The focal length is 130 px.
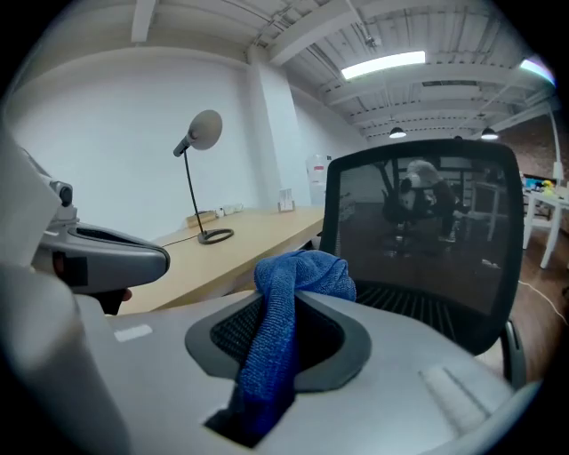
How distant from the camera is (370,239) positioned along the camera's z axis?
27.8 cm

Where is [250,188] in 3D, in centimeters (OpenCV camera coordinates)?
(-34.7, -40.6, 146.3)

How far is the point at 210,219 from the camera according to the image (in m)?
1.07

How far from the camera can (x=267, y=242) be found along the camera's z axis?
40.4cm

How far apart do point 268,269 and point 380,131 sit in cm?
599.9

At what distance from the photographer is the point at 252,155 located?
144.2 centimetres

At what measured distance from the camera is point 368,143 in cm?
400.9

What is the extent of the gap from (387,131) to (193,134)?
587.1 cm

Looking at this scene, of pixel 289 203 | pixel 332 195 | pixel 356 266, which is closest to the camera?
pixel 356 266

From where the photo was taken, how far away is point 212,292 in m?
0.26

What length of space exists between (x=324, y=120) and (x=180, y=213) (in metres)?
3.33

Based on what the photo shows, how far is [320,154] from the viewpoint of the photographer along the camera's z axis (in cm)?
245.5

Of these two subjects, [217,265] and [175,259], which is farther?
[175,259]

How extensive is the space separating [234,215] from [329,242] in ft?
2.97

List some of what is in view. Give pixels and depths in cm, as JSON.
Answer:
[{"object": "blue cloth", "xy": [297, 277], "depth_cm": 10.4}]

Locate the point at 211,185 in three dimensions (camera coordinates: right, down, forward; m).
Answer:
(-0.666, -0.378, 1.171)

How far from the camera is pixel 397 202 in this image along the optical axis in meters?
0.24

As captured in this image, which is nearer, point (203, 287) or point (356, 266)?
point (203, 287)
